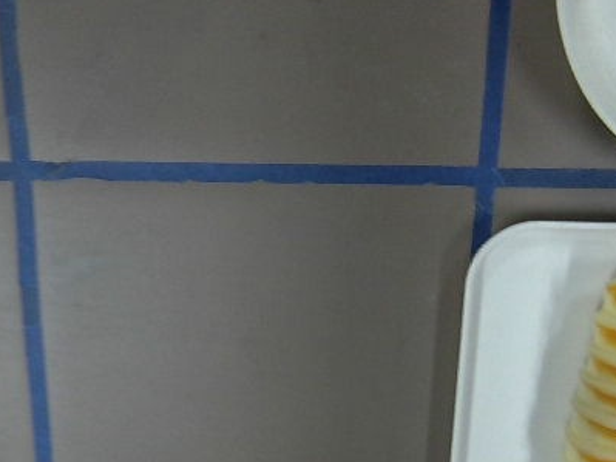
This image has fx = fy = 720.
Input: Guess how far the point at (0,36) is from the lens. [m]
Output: 0.357 m
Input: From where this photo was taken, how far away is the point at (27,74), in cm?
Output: 36.0 cm
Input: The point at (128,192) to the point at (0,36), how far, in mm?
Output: 96 mm
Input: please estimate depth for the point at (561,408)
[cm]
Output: 38.9 cm
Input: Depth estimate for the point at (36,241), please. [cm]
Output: 37.8 cm
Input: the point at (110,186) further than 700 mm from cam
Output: No
